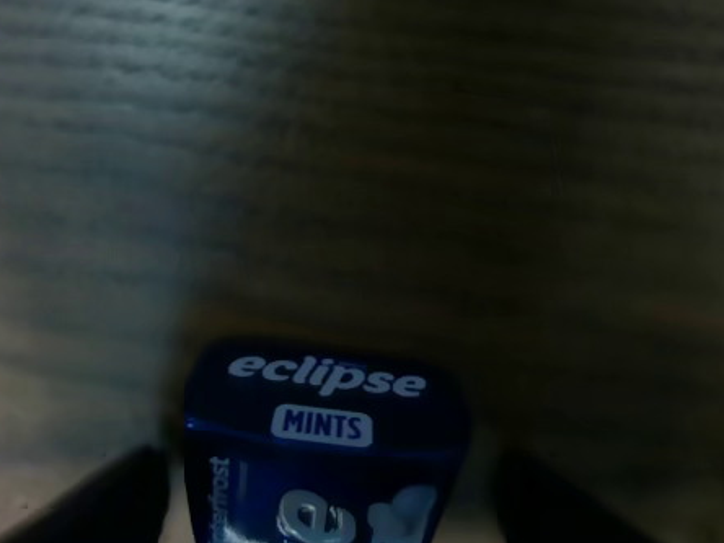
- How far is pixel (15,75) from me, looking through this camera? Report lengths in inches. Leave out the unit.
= 2.7
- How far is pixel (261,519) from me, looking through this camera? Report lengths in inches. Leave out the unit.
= 2.9
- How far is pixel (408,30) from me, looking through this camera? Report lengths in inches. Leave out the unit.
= 2.6
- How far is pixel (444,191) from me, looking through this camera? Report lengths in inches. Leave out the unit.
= 2.9
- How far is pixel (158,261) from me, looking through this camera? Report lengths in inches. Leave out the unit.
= 3.1
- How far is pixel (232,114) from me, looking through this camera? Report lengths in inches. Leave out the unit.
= 2.8
